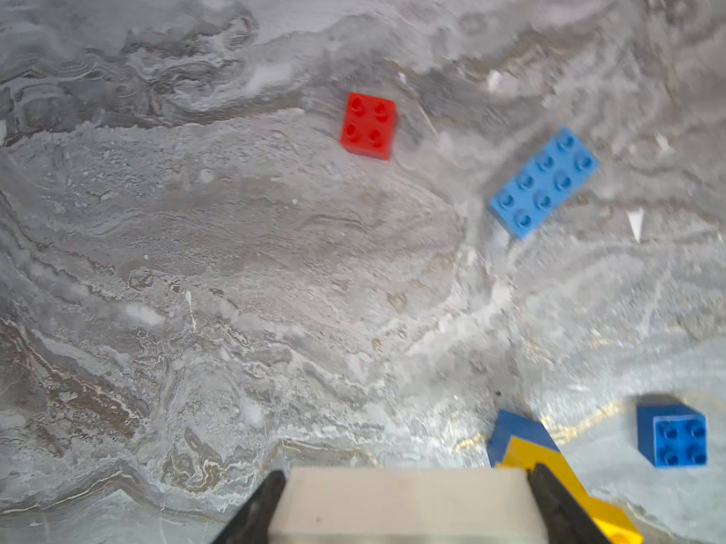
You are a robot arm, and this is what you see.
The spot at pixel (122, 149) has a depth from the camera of 295 millimeters.
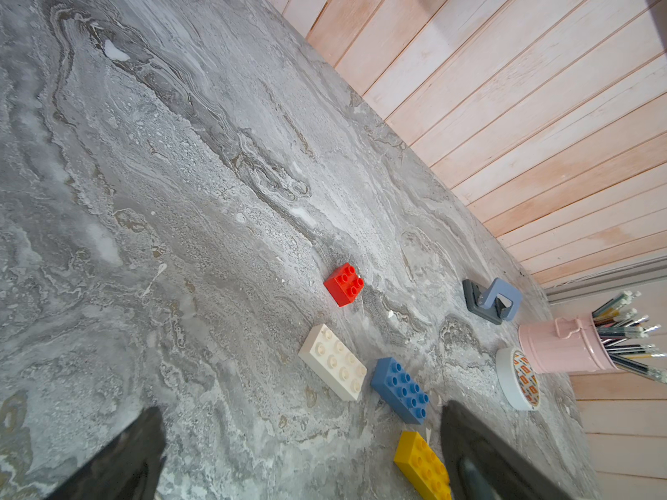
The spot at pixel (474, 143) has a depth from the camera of 589 millimeters.
